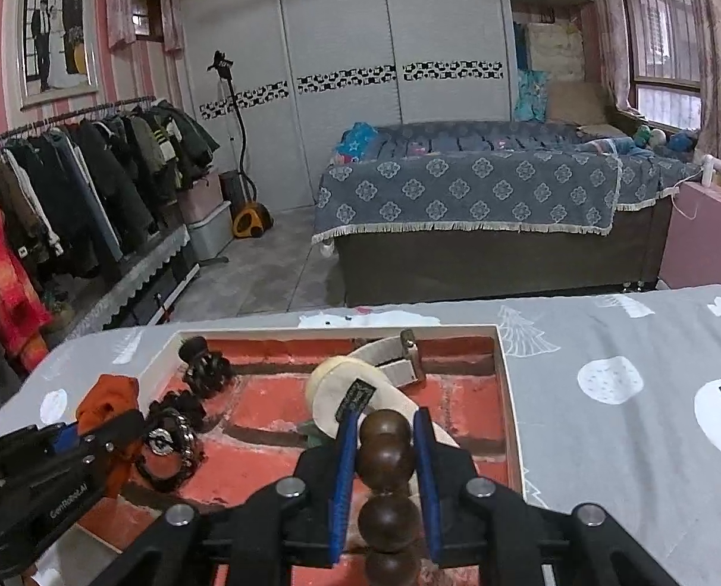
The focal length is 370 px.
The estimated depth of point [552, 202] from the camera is 133.2 cm.
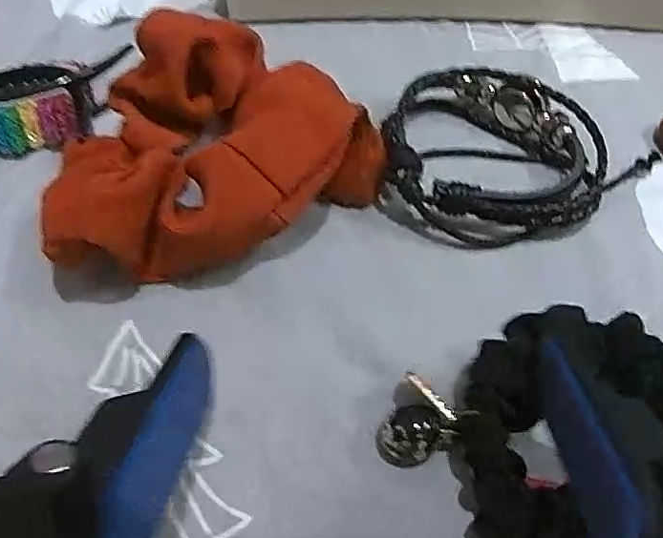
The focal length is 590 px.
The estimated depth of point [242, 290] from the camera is 15.3 cm.
